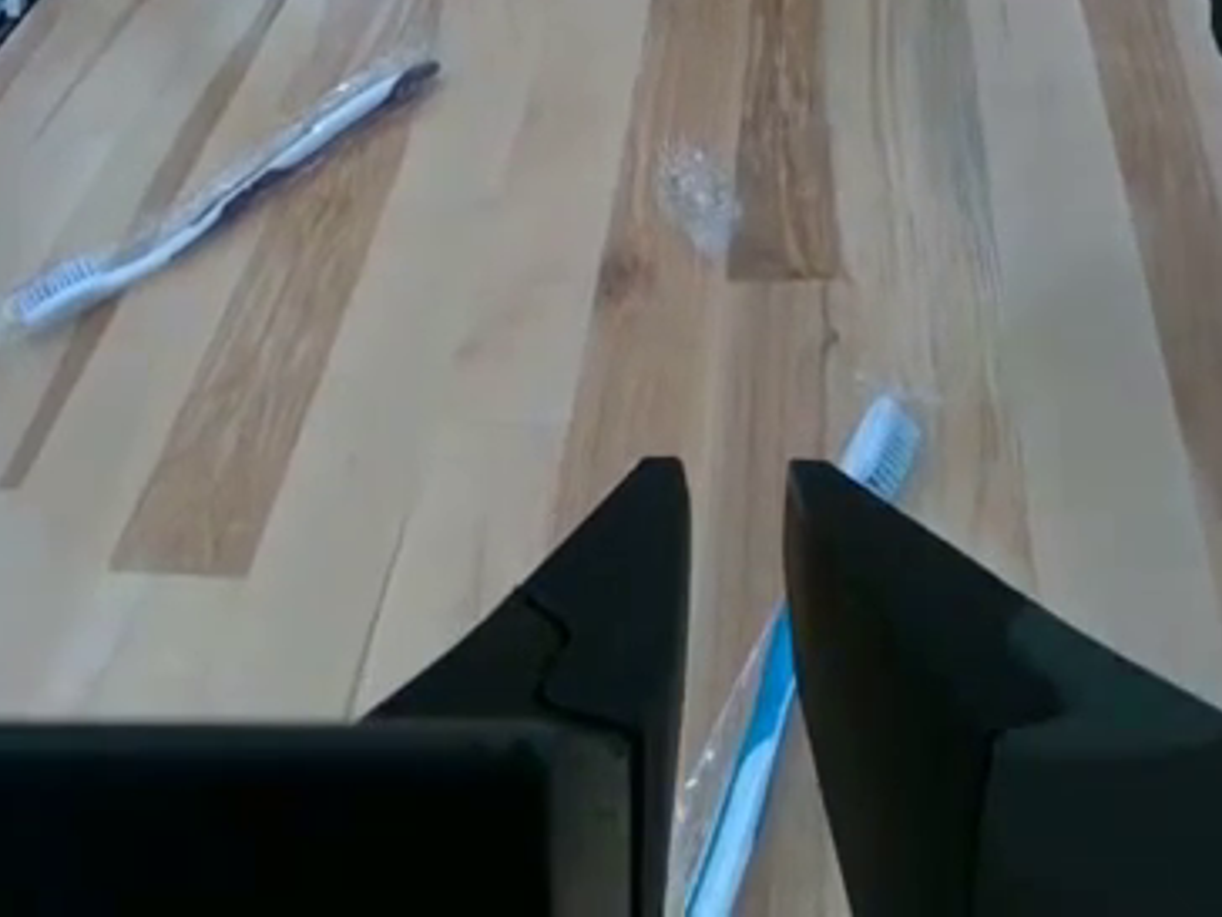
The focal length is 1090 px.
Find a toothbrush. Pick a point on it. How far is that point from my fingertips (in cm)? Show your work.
Where the fingertips would meet: at (738, 500), depth ≈ 10.9 cm
Toothbrush: at (82, 280), depth ≈ 39.5 cm
Forward = object depth − fingertip depth = 39.5 − 10.9 = 28.6 cm
Right of the fingertips ≈ -21.1 cm
Down from the fingertips ≈ -3.1 cm
Distance = √(forward² + right² + down²) = √(28.6² + (-21.1)² + (-3.1)²) = 35.7 cm
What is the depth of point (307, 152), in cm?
42.9
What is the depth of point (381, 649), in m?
0.294
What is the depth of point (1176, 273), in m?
0.338
